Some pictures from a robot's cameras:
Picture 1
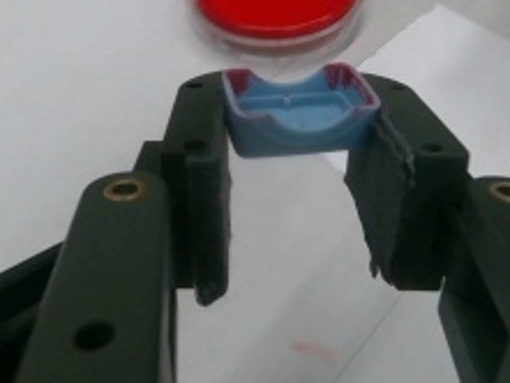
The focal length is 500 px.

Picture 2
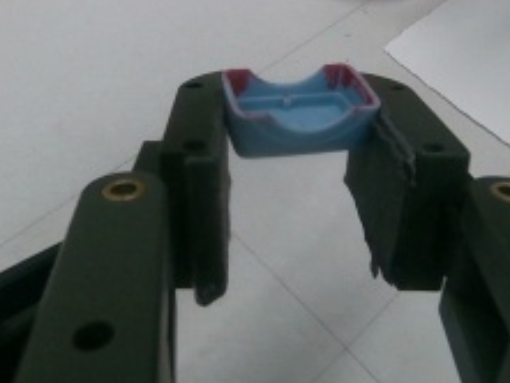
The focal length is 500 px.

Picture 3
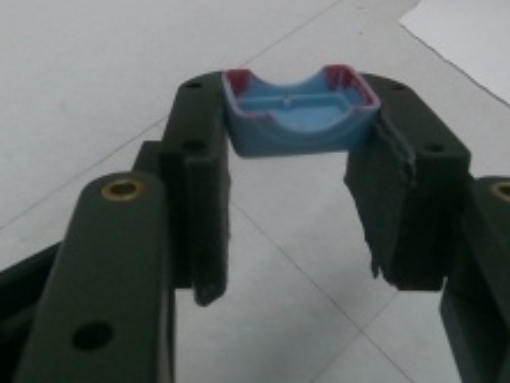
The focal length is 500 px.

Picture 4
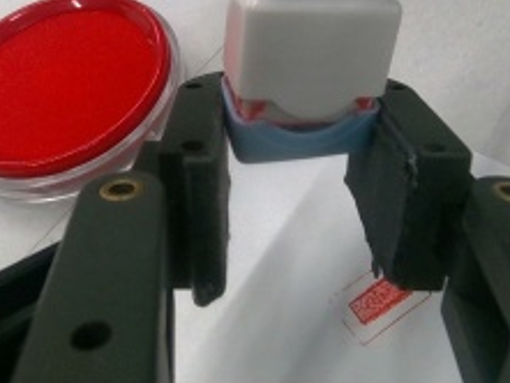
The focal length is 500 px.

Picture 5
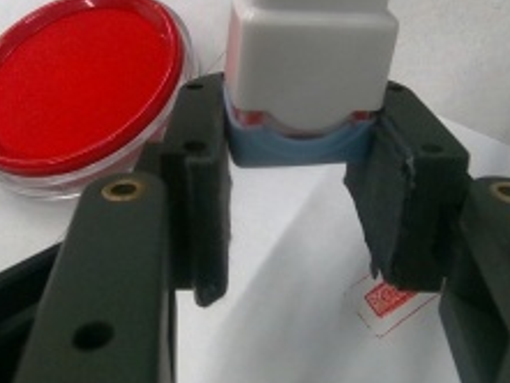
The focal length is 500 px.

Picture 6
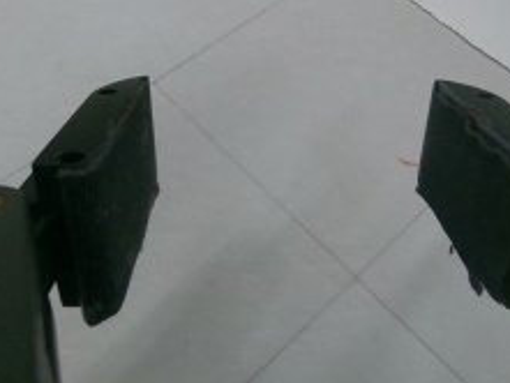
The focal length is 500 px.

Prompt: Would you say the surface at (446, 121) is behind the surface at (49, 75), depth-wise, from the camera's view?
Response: No.

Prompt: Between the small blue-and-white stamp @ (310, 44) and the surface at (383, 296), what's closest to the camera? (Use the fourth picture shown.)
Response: The small blue-and-white stamp @ (310, 44).

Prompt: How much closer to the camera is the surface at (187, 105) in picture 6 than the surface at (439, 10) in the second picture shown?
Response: 4.7 centimetres.

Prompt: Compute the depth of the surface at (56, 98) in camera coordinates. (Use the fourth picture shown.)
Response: 15.6 centimetres.

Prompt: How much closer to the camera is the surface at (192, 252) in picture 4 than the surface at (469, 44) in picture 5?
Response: 7.4 centimetres.

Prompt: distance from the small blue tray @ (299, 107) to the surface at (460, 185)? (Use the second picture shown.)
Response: 2.8 centimetres.

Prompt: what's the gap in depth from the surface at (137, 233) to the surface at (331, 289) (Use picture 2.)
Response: 8.5 centimetres.

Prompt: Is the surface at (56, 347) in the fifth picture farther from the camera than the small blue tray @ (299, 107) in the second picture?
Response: No.

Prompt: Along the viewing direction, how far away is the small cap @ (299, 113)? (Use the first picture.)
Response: 7.9 centimetres.

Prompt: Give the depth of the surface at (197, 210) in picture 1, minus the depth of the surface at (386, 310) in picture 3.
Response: -5.9 centimetres.

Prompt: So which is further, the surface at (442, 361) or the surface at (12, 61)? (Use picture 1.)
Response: The surface at (12, 61).

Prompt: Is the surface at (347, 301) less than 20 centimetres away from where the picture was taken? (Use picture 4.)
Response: Yes.

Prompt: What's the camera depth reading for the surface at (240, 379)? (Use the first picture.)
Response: 14.7 centimetres.

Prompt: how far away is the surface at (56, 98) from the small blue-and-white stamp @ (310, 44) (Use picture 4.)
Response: 10.0 centimetres.

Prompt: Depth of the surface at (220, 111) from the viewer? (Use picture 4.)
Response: 9.0 centimetres.

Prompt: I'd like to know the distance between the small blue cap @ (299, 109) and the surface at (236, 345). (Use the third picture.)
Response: 7.5 centimetres.

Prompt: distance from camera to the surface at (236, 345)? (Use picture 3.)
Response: 13.3 centimetres.

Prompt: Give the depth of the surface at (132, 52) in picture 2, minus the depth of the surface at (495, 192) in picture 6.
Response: 11.6 centimetres.

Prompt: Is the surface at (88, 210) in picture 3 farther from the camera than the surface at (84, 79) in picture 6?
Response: No.

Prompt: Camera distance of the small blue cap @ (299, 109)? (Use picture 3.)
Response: 8.2 centimetres.

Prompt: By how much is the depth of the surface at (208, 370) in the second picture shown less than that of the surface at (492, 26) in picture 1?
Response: 8.2 centimetres.

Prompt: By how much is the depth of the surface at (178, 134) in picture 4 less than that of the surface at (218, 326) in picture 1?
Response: 7.5 centimetres.

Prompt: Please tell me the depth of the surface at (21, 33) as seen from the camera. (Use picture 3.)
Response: 19.1 centimetres.

